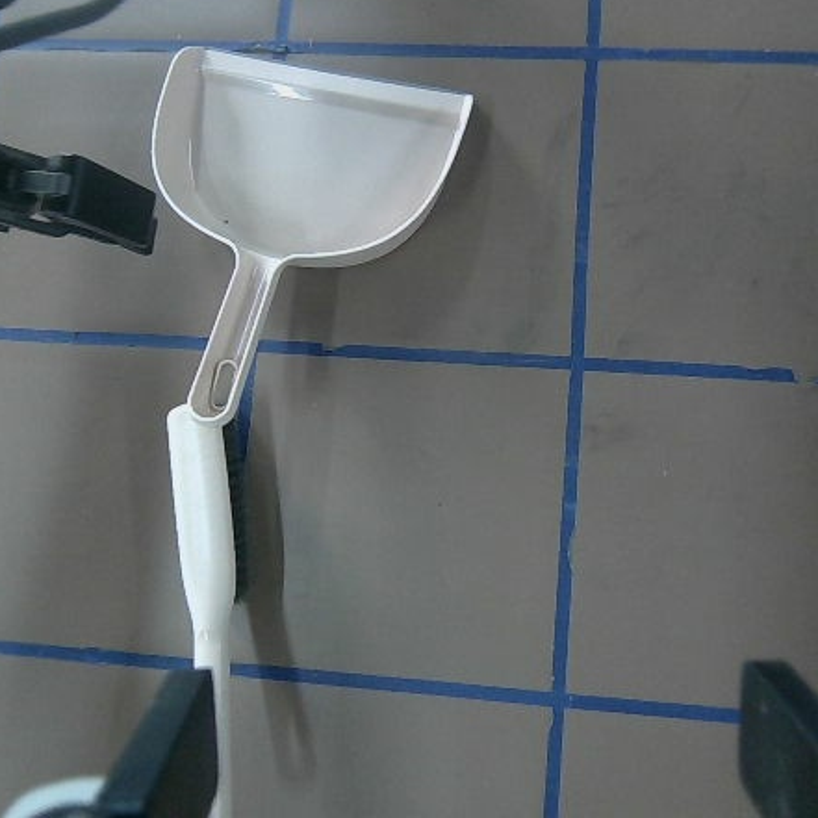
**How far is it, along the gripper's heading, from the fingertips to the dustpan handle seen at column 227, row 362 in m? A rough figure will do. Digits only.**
0.42

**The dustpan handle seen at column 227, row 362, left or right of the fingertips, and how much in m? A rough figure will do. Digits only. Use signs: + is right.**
-0.14

